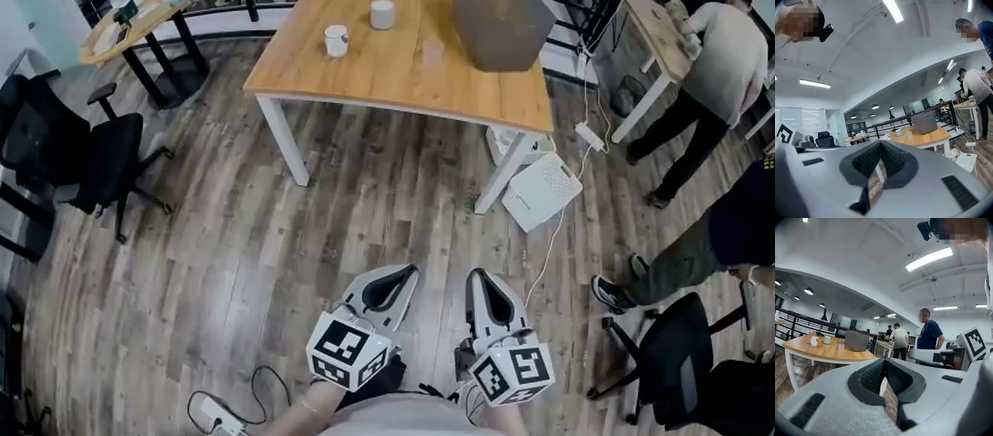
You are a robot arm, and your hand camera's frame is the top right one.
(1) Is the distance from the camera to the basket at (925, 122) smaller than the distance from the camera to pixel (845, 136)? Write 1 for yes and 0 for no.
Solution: 1
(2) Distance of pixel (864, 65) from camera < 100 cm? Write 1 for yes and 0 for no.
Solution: 0
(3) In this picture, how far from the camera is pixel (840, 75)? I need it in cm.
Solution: 261 cm.
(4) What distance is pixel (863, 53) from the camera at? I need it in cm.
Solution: 204 cm.
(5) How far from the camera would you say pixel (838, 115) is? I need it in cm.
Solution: 342 cm.
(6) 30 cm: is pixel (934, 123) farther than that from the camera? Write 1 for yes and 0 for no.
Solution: 1
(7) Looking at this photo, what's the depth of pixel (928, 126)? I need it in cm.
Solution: 66 cm.
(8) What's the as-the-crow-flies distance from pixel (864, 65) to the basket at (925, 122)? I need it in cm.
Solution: 326 cm.
